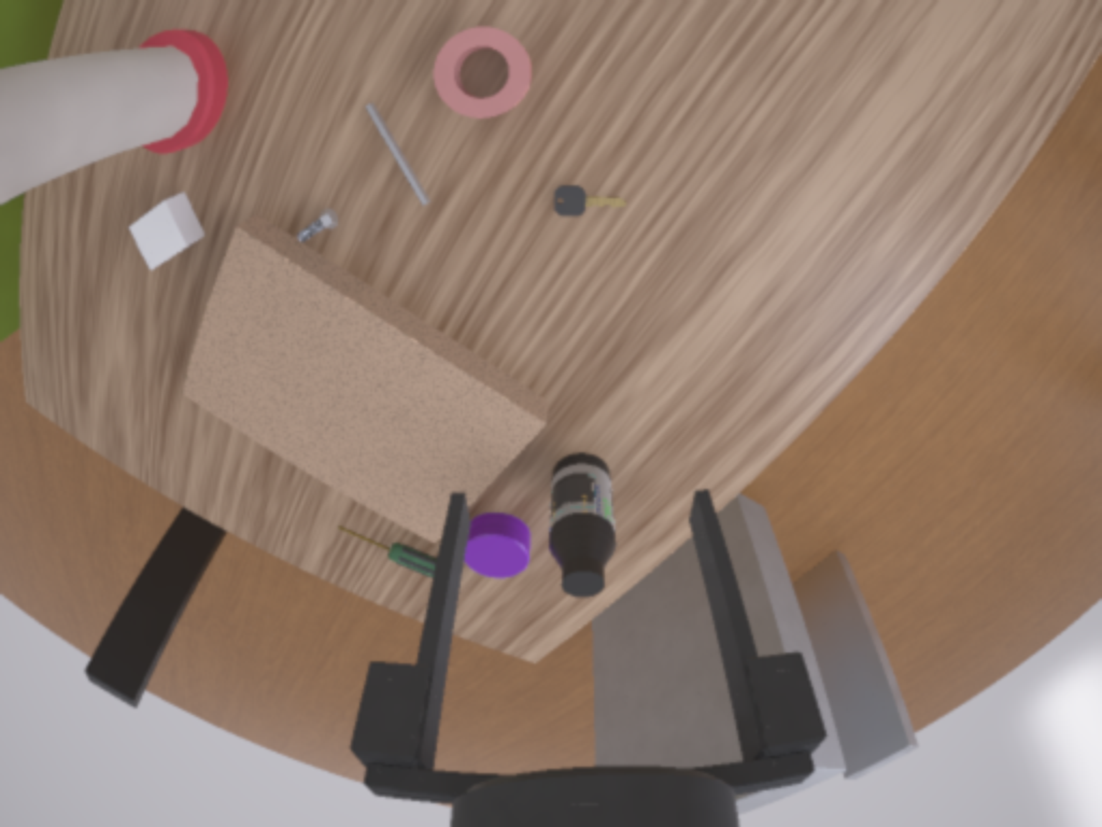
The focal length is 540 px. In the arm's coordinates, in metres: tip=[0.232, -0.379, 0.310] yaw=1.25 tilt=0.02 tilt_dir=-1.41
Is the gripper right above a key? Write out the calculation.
Key: pixel (580, 201)
Where the gripper would land: (574, 273)
Error right in the image ≈ 0.003 m
Error up in the image ≈ 0.051 m
Image right, in the arm's axes = (cos(yaw), sin(yaw)) = (cos(1.25), sin(1.25)) = (0.315, 0.949)
Image up, in the arm's axes = (-sin(yaw), cos(yaw)) = (-0.949, 0.315)
Move = error right * image right + error up * image up = 0.003 * (0.315, 0.949) + 0.051 * (-0.949, 0.315) = (-0.047, 0.019) m
Goal = tip + move = (0.232, -0.379) + (-0.047, 0.019) = (0.185, -0.360) m
Distance to move = sqrt((-0.047)^2 + 0.019^2) = 0.051 m
Lined up (within 0.02 m)? 0.051 >= 0.02, so no
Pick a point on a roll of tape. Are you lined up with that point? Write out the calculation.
Roll of tape: pixel (453, 72)
Where the gripper would land: (574, 273)
Error right in the image ≈ -0.068 m
Error up in the image ≈ 0.135 m
Image right, in the arm's axes = (cos(yaw), sin(yaw)) = (cos(1.25), sin(1.25)) = (0.315, 0.949)
Image up, in the arm's axes = (-sin(yaw), cos(yaw)) = (-0.949, 0.315)
Move = error right * image right + error up * image up = -0.068 * (0.315, 0.949) + 0.135 * (-0.949, 0.315) = (-0.150, -0.022) m
Goal = tip + move = (0.232, -0.379) + (-0.150, -0.022) = (0.082, -0.401) m
Distance to move = sqrt((-0.150)^2 + (-0.022)^2) = 0.152 m
Lined up (within 0.02 m)? 0.152 >= 0.02, so no
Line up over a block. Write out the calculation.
Block: pixel (166, 231)
Where the gripper would land: (574, 273)
Error right in the image ≈ -0.291 m
Error up in the image ≈ 0.063 m
Image right, in the arm's axes = (cos(yaw), sin(yaw)) = (cos(1.25), sin(1.25)) = (0.315, 0.949)
Image up, in the arm's axes = (-sin(yaw), cos(yaw)) = (-0.949, 0.315)
Move = error right * image right + error up * image up = -0.291 * (0.315, 0.949) + 0.063 * (-0.949, 0.315) = (-0.151, -0.256) m
Goal = tip + move = (0.232, -0.379) + (-0.151, -0.256) = (0.081, -0.635) m
Distance to move = sqrt((-0.151)^2 + (-0.256)^2) = 0.297 m
Lined up before the move (within 0.02 m)? 0.297 >= 0.02, so no
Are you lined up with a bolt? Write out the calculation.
Bolt: pixel (319, 225)
Where the gripper would land: (574, 273)
Error right in the image ≈ -0.169 m
Error up in the image ≈ 0.046 m
Image right, in the arm's axes = (cos(yaw), sin(yaw)) = (cos(1.25), sin(1.25)) = (0.315, 0.949)
Image up, in the arm's axes = (-sin(yaw), cos(yaw)) = (-0.949, 0.315)
Move = error right * image right + error up * image up = -0.169 * (0.315, 0.949) + 0.046 * (-0.949, 0.315) = (-0.097, -0.146) m
Goal = tip + move = (0.232, -0.379) + (-0.097, -0.146) = (0.135, -0.525) m
Distance to move = sqrt((-0.097)^2 + (-0.146)^2) = 0.175 m
Lined up (within 0.02 m)? 0.175 >= 0.02, so no
